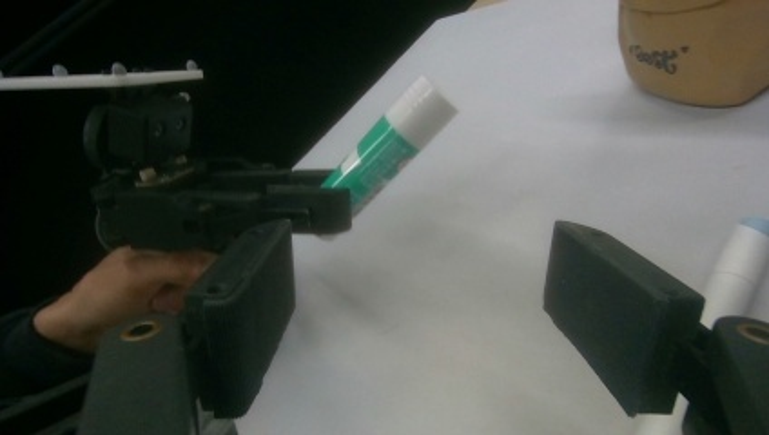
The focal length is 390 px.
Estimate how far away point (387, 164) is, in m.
0.20
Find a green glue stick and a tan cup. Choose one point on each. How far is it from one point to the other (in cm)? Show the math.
Green glue stick: pixel (419, 113), depth ≈ 19.1 cm
Tan cup: pixel (693, 40), depth ≈ 18.2 cm
Gap across the image ≈ 13.1 cm
Depth gap = 19.1 - 18.2 = 0.9 cm
Straight-line distance = sqrt(gap across the image^2 + depth gap^2) = sqrt(13.1^2 + 0.9^2) = 13.1 cm
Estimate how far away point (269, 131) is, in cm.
117.5
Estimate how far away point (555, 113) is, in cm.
27.7
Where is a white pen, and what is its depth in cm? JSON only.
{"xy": [735, 278], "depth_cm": 14.3}
